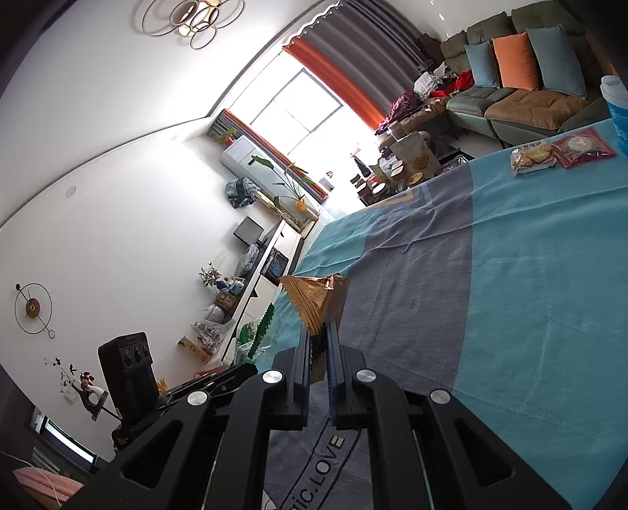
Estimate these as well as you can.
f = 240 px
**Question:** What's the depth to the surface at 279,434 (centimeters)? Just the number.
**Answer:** 20.6

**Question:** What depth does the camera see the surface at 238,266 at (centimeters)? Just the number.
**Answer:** 263.0

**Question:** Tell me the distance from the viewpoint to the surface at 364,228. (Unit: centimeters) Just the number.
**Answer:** 36.9

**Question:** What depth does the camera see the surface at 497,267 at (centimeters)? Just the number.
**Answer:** 15.2

